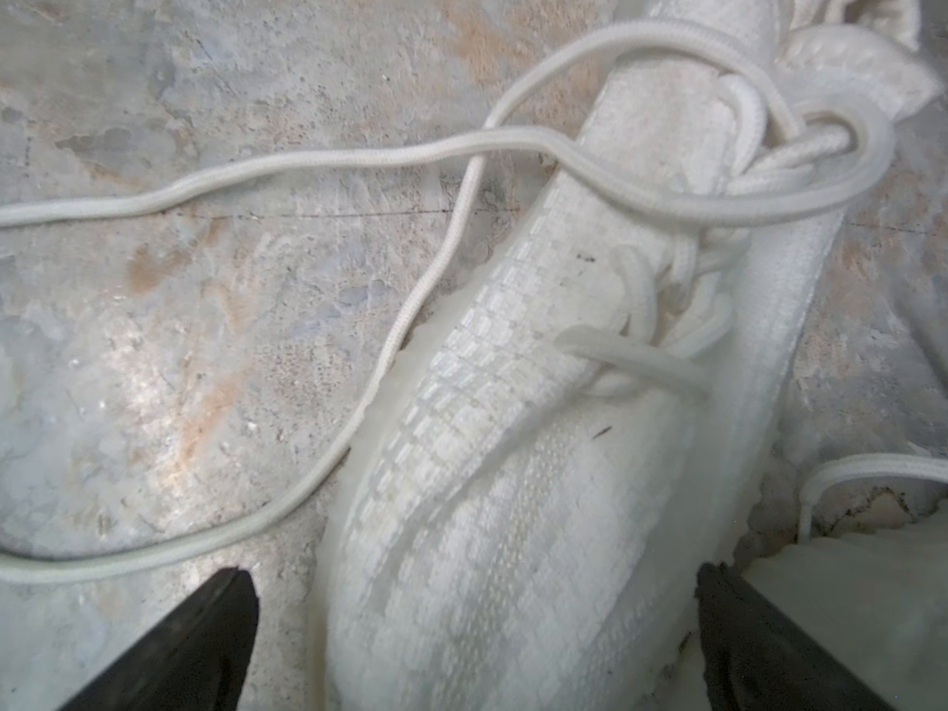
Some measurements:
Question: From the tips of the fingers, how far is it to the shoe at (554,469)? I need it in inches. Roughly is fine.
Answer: Approximately 1 inch.

